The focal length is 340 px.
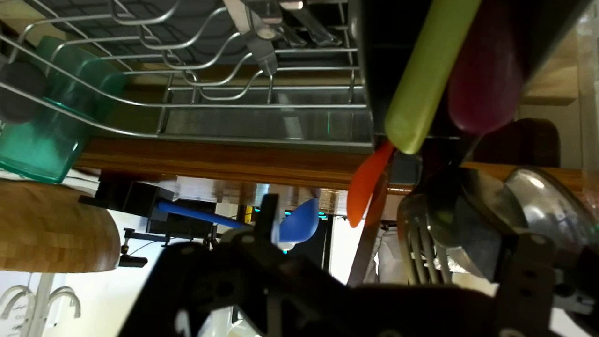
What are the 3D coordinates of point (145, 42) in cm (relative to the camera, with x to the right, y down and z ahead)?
(-12.4, -10.1, 27.1)

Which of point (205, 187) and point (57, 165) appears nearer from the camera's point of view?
point (57, 165)

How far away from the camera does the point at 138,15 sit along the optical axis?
0.931ft

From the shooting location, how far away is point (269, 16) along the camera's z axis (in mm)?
210

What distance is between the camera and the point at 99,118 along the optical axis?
0.38m

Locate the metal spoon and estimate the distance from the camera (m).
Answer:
(544, 196), 0.140 m

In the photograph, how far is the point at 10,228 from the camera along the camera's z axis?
46.8cm

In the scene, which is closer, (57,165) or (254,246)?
(254,246)

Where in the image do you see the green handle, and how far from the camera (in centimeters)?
(430, 79), 11.2 centimeters

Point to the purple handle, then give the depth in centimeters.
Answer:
[486,79], 10.6 centimeters

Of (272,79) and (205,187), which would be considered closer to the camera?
(272,79)

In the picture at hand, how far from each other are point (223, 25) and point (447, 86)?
0.724 ft

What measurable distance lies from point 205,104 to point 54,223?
1.084 feet

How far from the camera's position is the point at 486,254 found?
13.5cm

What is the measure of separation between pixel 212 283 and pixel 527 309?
0.09 meters

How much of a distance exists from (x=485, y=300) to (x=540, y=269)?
0.061 ft

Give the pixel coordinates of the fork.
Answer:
(423,241)

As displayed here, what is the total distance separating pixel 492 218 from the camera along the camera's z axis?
5.25 inches

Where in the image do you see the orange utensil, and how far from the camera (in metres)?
(367,182), 0.200 metres

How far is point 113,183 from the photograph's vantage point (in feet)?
1.46

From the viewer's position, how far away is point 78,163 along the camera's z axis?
16.79 inches

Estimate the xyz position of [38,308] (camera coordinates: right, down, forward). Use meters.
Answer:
(-0.885, 0.464, 1.150)
